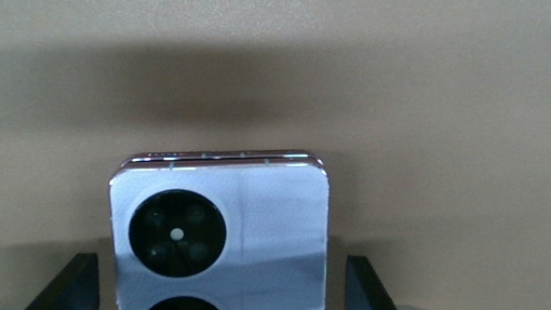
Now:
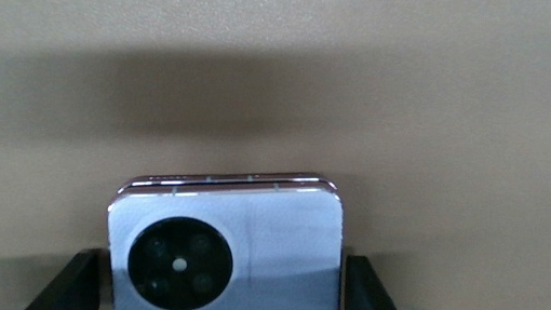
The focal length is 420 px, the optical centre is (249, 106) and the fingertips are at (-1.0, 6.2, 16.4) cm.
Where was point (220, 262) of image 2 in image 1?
[214, 231]
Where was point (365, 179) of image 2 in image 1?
[352, 157]
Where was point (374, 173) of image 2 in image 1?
[360, 152]
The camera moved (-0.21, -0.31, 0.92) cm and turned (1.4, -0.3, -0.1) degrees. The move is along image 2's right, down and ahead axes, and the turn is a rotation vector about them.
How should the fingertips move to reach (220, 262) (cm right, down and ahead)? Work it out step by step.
Match in image 1: (214, 231)
Lens distortion: small
Corrected for the turn = (214, 231) rotated by (-1.4, 0.3, 0.1) degrees = (216, 242)
Shift in y = 242 - 262 = -20 px
Pixels from centre = 242 - 106 = 136 px
Depth = (focal length * move down - pixels from centre * move ahead) / shift = (420 * (-0.31) - 136 * 0.92) / (-20) = (-130.2 - 125.12) / (-20) = -255.32 / (-20) = 12.8 cm
Right of the camera = (x - centre x) * depth / focal length = (220 - 249) * 12.8 / 420 = -0.9 cm
Down from the camera = (y - centre y) * depth / focal length = (262 - 106) * 12.8 / 420 = 4.8 cm
From the fingertips = (right, down, depth) - fingertips = (-0.9, 4.8, 12.8) - (-1.0, 6.2, 16.4) = (0.1, -1.4, -3.6) cm
If I closed now, would that point be between the fingertips? maybe
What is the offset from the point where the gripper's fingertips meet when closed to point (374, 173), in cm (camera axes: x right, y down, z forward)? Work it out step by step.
Match in image 1: (360, 152)
Lens distortion: small, but the shift is too small to rely on once the turn is undone
Depth ≈ 14.5 cm
Right of the camera = (x - centre x) * depth / focal length = (374 - 249) * 14.5 / 420 = 4.3 cm
Down from the camera = (y - centre y) * depth / focal length = (173 - 106) * 14.5 / 420 = 2.3 cm
From the fingertips = (right, down, depth) - fingertips = (4.3, 2.3, 14.5) - (-1.0, 6.2, 16.4) = (5.3, -3.9, -1.9) cm
If I closed now, would that point be between the fingertips? no
